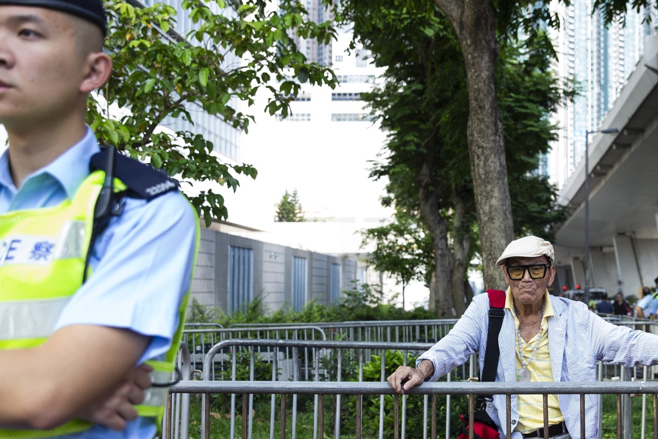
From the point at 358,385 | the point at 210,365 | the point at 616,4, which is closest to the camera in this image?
the point at 358,385

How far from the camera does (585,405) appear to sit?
4.30 metres

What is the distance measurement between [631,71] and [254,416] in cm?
2021

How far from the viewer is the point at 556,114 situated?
24.0 m

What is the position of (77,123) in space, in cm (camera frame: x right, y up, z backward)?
(-52, 20, -202)

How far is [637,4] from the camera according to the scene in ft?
33.9

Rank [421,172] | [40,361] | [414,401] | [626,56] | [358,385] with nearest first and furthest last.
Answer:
[40,361], [358,385], [414,401], [421,172], [626,56]

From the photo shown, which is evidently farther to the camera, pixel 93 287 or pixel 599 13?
pixel 599 13

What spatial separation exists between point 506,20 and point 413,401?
210 inches

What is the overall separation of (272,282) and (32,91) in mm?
27163

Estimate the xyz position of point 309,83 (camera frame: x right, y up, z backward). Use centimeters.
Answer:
(-20, 144, -1022)

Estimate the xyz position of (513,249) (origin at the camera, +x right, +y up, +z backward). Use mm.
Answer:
(927, -152, -4700)

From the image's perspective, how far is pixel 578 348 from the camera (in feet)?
15.4

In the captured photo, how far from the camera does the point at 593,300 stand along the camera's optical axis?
3169 cm

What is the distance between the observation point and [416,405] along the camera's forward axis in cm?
835

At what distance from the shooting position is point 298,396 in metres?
8.85

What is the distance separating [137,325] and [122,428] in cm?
21

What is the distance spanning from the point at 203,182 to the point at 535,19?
480cm

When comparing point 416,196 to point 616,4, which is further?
point 416,196

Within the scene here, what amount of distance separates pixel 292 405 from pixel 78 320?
576 cm

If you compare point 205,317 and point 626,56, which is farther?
point 626,56

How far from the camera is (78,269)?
1.84 metres

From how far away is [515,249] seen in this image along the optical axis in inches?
185
